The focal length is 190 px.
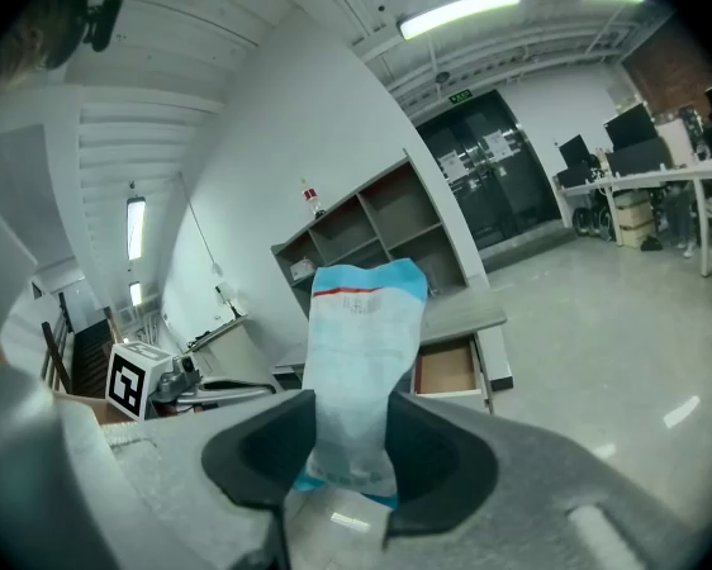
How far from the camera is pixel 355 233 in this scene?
966mm

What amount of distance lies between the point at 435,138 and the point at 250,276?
354.9cm

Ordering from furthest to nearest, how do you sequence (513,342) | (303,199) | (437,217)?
(513,342) > (303,199) > (437,217)

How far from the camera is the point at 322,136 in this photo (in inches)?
34.14

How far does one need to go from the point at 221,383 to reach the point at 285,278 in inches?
37.23

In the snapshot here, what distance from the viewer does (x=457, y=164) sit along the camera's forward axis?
271.3 cm

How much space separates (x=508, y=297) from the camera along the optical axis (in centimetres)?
175.7

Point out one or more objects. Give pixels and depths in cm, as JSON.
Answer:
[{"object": "packet", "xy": [362, 351], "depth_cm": 10.1}, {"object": "drawer", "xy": [449, 369], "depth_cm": 53.3}]

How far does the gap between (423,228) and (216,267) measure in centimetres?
187.0

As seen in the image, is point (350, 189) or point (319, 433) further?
point (350, 189)

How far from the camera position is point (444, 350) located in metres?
0.591

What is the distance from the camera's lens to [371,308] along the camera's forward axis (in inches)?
4.28

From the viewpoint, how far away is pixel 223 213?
4.484ft

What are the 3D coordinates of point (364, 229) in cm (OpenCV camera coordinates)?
(4.2, -27.7, 93.9)

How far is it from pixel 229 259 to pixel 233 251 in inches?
4.29

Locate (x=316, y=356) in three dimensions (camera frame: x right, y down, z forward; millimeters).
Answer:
(-23, 41, 103)

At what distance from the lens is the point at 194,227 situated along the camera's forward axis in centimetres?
164.1

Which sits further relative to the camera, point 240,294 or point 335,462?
point 240,294
